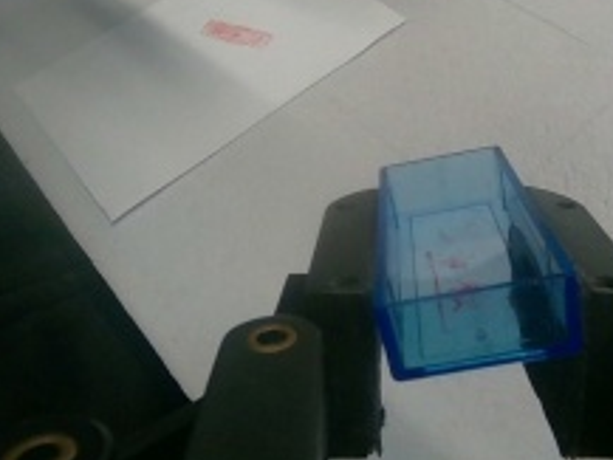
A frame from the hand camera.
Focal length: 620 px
Looking at this photo, what's the depth of pixel 283,32? Measure in cm. Approx. 27.7 cm
Please report the distance between the lens and pixel 360,323. Measure in cm. Approx. 7.8 cm
how far pixel 507,111 from pixel 97,218
Measure in cm. Approx. 16.0 cm
Give me the depth of pixel 97,218. Measure in cm. Approx. 24.3 cm
